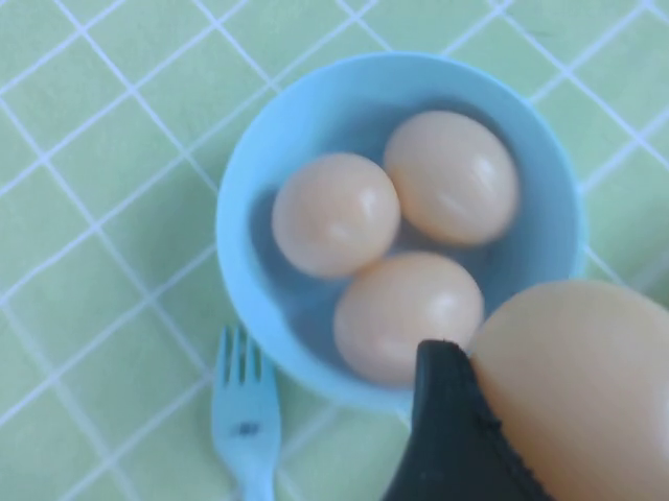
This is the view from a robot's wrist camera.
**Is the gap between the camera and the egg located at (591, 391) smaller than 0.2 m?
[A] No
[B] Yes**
B

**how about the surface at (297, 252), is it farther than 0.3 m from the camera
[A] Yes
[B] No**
B

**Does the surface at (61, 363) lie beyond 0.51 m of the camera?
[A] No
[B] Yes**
A

